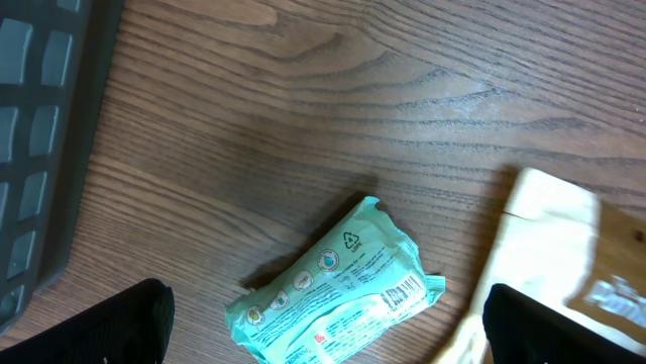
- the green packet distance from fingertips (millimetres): 103
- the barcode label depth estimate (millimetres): 197
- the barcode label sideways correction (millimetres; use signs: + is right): 49
